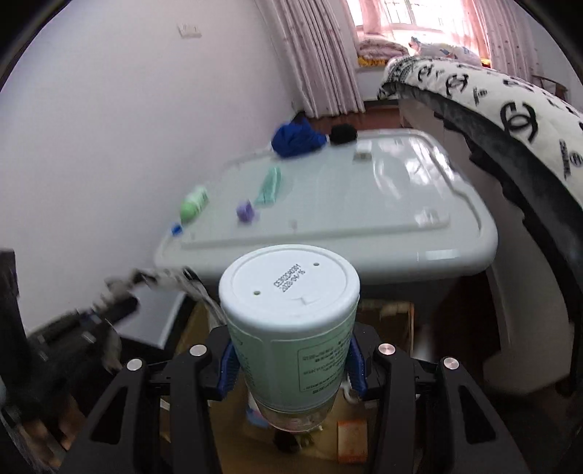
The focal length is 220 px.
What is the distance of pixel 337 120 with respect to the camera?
1769 mm

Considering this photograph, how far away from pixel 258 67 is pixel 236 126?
2.307ft

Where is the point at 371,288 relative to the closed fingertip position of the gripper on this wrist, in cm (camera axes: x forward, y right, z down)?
(15.6, 10.2, 1.1)

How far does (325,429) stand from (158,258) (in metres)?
0.543

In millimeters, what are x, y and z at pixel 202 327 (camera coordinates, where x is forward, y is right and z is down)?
(380, -172, 140)

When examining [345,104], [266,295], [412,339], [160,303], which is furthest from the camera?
[345,104]

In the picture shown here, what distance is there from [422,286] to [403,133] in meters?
0.419

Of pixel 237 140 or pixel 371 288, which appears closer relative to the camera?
pixel 371 288

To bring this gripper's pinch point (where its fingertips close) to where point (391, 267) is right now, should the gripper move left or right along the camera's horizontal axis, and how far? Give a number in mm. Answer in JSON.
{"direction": "right", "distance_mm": 119}

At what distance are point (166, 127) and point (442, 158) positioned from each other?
2.756 ft

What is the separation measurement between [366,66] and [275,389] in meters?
2.380

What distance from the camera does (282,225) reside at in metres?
0.375

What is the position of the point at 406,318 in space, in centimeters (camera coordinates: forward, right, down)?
(27.1, 15.4, 8.9)

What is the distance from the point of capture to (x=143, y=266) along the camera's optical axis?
0.569 m

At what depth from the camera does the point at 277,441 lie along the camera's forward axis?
0.396 metres

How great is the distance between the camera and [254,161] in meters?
0.607

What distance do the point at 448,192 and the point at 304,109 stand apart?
2064mm

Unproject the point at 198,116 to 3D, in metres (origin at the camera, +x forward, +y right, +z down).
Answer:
(0.756, -0.405, -0.578)

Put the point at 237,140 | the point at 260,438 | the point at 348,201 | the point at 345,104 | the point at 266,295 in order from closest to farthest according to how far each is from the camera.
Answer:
1. the point at 266,295
2. the point at 348,201
3. the point at 260,438
4. the point at 237,140
5. the point at 345,104

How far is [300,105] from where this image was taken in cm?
189.1

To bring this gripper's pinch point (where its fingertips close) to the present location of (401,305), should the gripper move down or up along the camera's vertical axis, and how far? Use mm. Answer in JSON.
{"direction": "down", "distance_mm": 33}

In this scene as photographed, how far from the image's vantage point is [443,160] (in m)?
0.362

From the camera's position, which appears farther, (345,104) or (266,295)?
(345,104)

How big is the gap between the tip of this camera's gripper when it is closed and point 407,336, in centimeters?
21.0

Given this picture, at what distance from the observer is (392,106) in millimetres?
1746

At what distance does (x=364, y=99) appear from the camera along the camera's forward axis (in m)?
1.753
